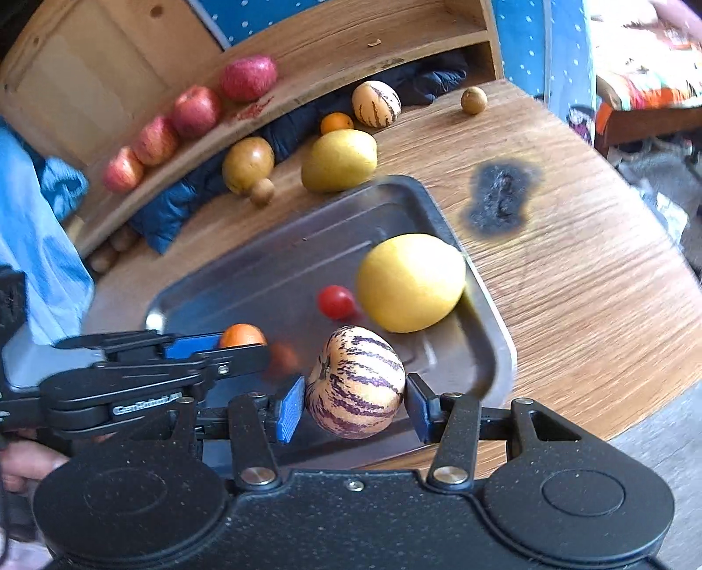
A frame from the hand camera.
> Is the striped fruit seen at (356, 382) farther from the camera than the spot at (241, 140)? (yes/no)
no
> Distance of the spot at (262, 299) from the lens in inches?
10.4 inches
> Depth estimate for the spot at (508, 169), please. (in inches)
9.1 inches
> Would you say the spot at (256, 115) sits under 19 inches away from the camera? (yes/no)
yes
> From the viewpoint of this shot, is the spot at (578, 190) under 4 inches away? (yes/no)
no
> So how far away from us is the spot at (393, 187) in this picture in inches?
9.9 inches
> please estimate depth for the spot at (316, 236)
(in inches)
10.7 inches
